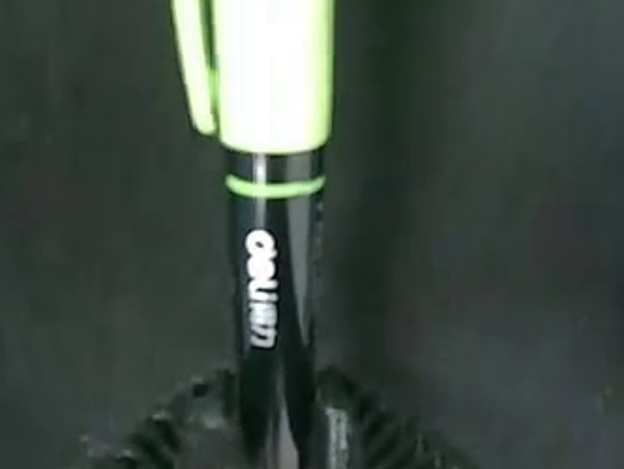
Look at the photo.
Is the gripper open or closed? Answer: The gripper appears to be closed around an object.
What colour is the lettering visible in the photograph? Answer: The lettering is white.
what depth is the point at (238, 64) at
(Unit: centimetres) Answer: Roughly 9.8 cm.
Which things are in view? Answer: A capped pen and dark, ridged gripper fingers.
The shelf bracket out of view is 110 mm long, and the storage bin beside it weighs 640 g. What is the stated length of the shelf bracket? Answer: 110 mm
